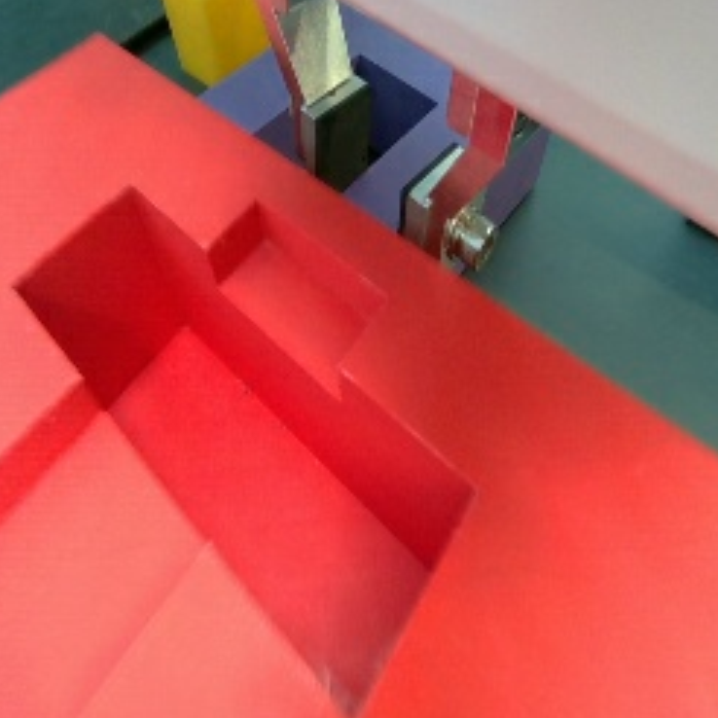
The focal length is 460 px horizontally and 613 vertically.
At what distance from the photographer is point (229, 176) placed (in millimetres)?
119

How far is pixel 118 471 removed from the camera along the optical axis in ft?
0.305

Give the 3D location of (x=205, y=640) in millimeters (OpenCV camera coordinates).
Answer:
(-24, 33, 70)

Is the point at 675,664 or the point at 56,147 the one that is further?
the point at 56,147

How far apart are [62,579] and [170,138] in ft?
0.294

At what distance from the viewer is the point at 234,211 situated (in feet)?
0.369

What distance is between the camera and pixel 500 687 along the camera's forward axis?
0.216 feet

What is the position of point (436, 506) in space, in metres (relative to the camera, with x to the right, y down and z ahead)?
(0.016, 0.023, 0.094)

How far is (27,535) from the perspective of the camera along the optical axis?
0.287ft

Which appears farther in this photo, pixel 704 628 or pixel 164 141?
pixel 164 141

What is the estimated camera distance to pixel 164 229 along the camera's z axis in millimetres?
119

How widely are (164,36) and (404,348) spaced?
255 mm

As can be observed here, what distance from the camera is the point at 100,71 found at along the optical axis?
0.474ft

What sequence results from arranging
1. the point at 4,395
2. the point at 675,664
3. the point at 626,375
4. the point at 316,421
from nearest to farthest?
the point at 675,664
the point at 4,395
the point at 316,421
the point at 626,375

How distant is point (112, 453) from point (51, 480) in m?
0.013

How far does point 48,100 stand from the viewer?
5.43 inches

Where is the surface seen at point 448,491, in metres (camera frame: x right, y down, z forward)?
(0.017, 0.019, 0.087)

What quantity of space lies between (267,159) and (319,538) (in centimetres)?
7.8

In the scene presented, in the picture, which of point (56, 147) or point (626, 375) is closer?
point (56, 147)

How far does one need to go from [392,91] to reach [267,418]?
0.128 meters

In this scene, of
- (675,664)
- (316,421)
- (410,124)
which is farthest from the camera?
(410,124)

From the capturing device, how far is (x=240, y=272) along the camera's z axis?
0.117 m

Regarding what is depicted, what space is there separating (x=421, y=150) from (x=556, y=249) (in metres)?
0.059
